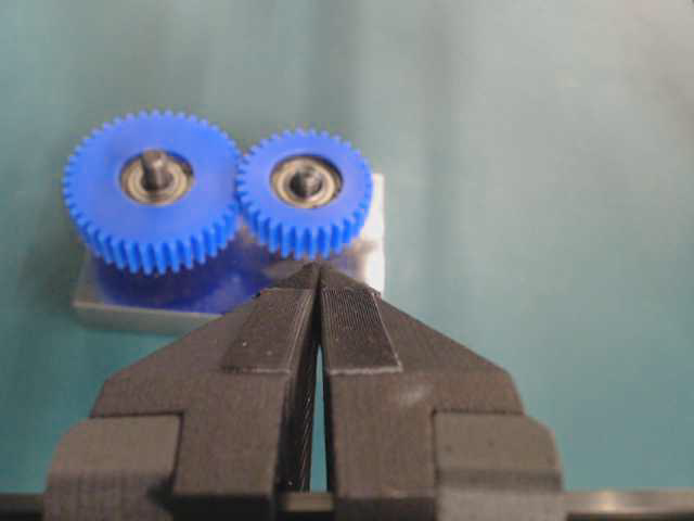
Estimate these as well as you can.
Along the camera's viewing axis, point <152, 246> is 29.6 centimeters out.
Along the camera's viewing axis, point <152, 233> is 29.7 centimeters out.
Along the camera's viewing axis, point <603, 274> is 38.3 centimeters out.
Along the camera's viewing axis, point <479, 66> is 46.8 centimeters out.
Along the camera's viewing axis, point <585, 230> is 39.8 centimeters out.
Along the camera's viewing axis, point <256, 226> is 30.6 centimeters out.
